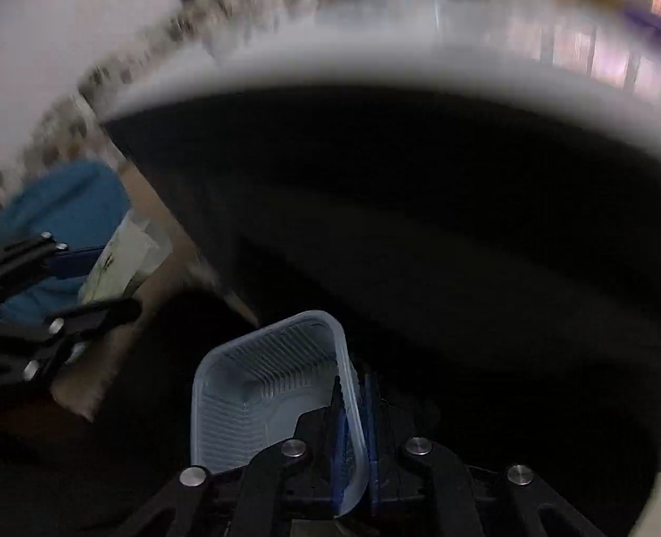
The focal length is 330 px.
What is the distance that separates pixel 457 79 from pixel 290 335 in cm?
11.0

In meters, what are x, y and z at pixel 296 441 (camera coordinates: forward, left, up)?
(0.077, 0.010, -0.045)

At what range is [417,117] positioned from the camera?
8.2 cm

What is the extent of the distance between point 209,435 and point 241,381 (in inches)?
1.22

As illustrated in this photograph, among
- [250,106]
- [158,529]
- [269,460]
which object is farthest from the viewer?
[250,106]

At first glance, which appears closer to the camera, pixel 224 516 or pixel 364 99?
pixel 224 516

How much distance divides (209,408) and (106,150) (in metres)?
1.318

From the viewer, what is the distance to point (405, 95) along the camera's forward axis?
0.256 ft

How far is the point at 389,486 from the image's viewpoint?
0.063 m

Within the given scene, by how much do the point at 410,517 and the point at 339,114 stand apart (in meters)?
0.117

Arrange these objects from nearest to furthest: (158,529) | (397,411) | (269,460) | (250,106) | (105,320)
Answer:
(158,529)
(269,460)
(397,411)
(250,106)
(105,320)

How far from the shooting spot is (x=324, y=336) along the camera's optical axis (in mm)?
129

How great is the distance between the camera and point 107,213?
695 millimetres

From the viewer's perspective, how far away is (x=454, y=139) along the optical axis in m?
0.079

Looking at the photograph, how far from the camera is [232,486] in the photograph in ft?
0.215

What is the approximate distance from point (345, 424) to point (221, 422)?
70 mm

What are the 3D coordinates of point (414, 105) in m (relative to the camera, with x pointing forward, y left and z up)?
(0.079, -0.022, 0.045)

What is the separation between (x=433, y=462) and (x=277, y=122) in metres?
0.127

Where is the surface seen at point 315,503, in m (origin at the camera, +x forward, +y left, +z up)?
(0.059, 0.005, -0.052)

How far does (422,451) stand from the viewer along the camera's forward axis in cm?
7.0

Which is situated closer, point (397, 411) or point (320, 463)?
point (320, 463)

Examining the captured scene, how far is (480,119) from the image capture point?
0.069 m

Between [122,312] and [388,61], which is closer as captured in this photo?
[388,61]
